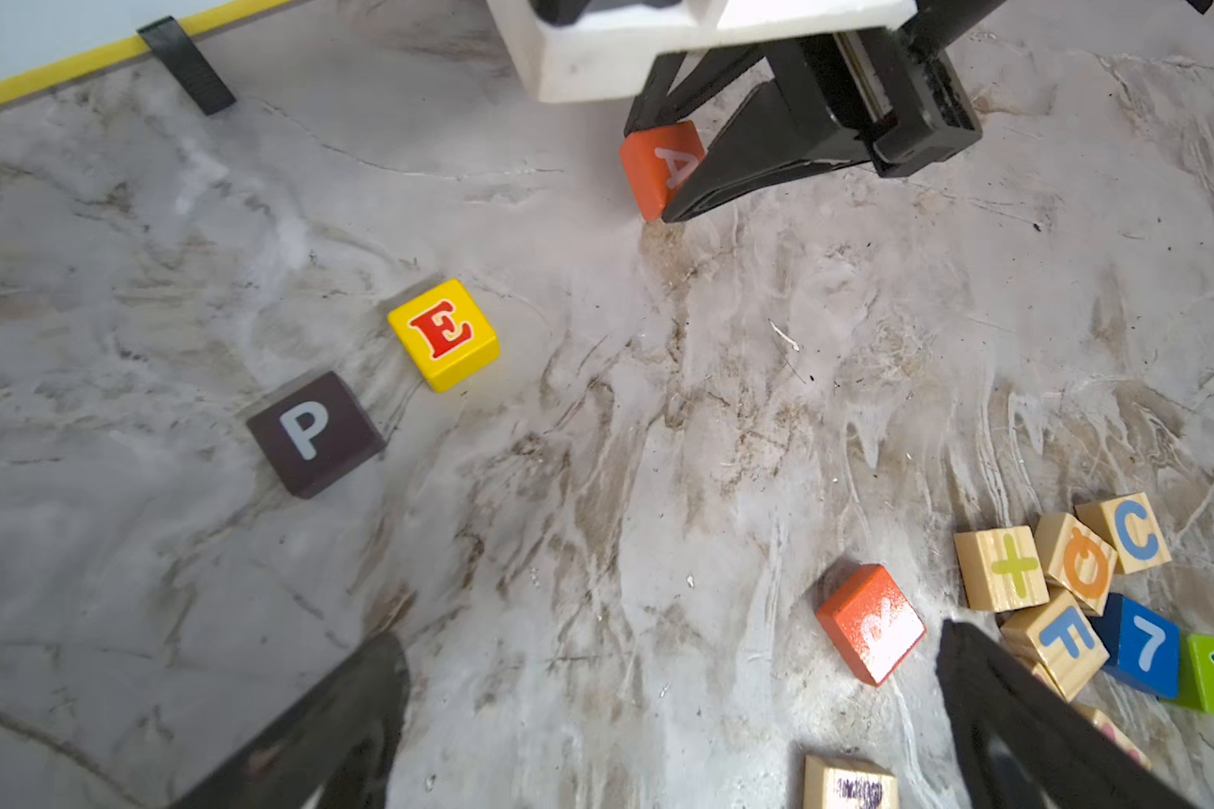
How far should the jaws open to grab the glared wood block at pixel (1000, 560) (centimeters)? Approximately 3.4 centimeters.
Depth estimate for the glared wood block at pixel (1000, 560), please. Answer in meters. Approximately 0.225 meters.
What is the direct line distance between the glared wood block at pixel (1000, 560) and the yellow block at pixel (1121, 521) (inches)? Approximately 2.9 inches.
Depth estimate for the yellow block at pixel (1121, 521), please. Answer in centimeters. Approximately 24.6 centimeters.
